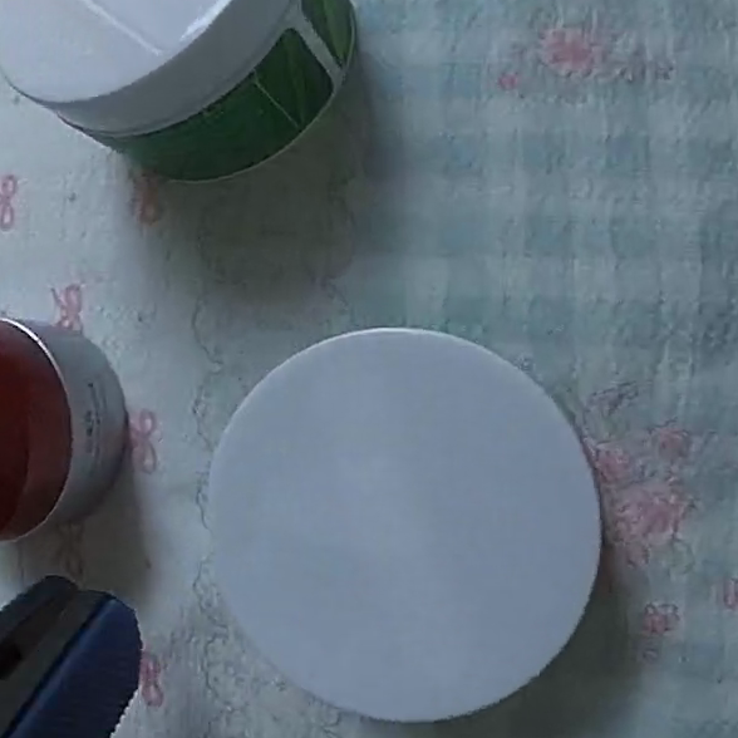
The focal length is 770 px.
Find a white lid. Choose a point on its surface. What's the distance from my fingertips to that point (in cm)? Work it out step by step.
Where the fingertips would meet: at (468, 598), depth ≈ 12.9 cm
White lid: at (399, 490), depth ≈ 12.5 cm
Ahead = object depth − fingertip depth = 12.5 − 12.9 = -0.4 cm
Right of the fingertips ≈ -1.1 cm
Down from the fingertips ≈ -1.9 cm
Straight-line distance = √(ahead² + right² + down²) = √((-0.4)² + (-1.1)² + (-1.9)²) = 2.2 cm
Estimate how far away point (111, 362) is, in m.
0.18
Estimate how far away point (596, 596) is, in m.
0.16
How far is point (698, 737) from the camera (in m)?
0.15
